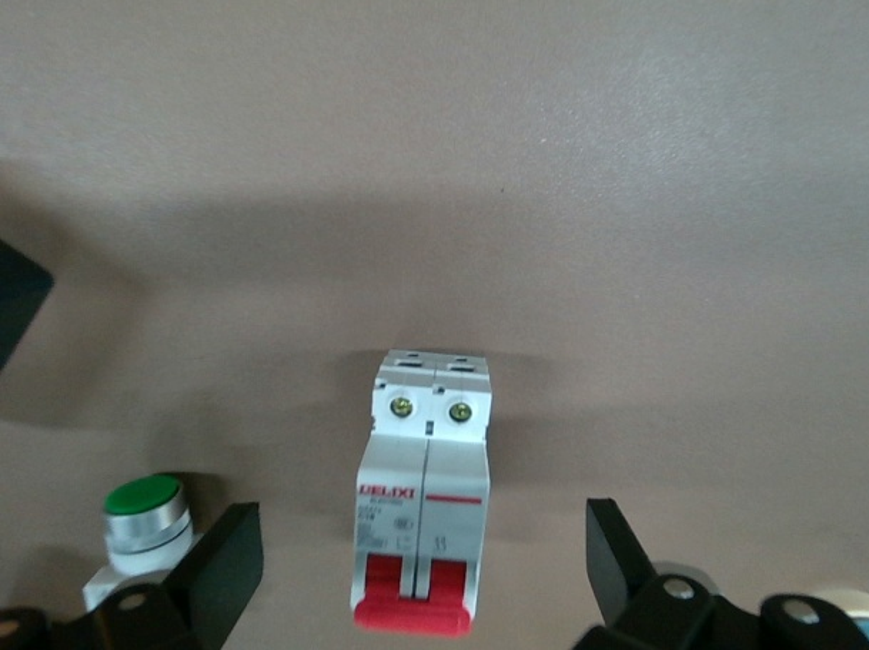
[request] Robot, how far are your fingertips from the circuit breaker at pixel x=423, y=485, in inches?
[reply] 0.7 in.
